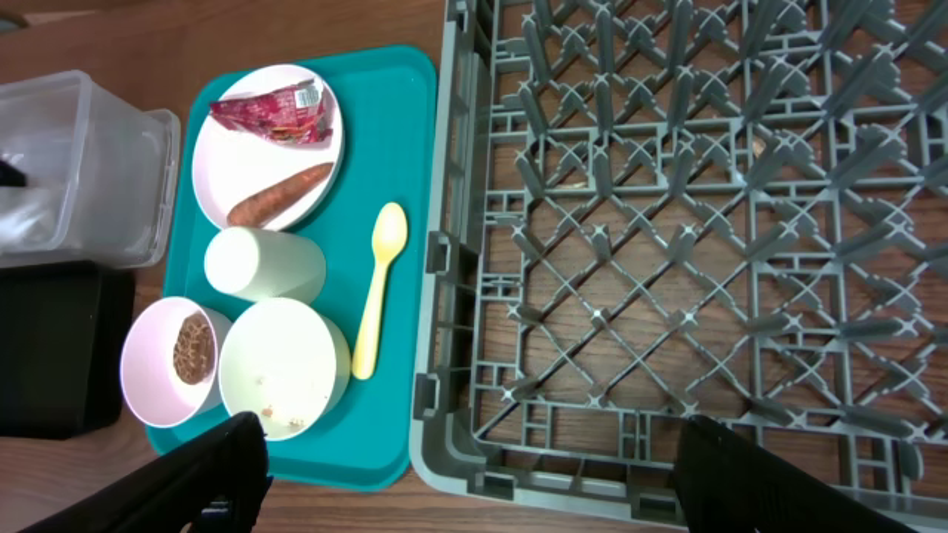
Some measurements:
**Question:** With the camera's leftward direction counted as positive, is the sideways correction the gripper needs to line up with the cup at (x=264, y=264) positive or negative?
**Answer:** positive

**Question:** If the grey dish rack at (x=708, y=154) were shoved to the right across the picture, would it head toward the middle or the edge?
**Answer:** the edge

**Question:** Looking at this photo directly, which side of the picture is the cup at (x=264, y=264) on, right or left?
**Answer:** left

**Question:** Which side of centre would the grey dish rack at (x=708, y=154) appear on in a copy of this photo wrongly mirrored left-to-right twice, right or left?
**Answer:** right

